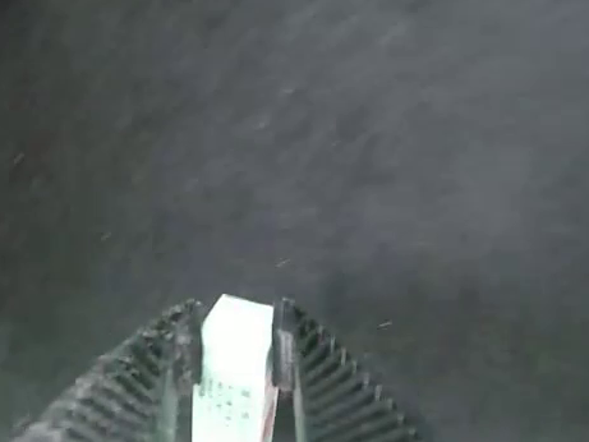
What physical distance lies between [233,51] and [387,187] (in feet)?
0.200

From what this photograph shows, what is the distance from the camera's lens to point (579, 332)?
0.189m

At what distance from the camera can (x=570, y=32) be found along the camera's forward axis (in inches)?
7.02

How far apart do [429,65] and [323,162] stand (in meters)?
0.042

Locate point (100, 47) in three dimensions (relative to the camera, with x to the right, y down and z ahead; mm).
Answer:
(-56, -50, 167)

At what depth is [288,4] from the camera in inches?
6.69

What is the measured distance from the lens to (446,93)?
0.581 feet

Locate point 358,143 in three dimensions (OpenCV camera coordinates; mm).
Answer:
(19, -23, 176)

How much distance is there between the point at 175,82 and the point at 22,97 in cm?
4.4

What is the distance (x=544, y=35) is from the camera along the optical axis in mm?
178

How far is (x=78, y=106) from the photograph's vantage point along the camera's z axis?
16.8cm

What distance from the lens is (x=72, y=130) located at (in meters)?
0.169

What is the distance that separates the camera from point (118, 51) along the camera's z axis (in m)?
0.167

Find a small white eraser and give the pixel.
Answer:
(235, 413)

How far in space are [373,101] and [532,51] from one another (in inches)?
1.92
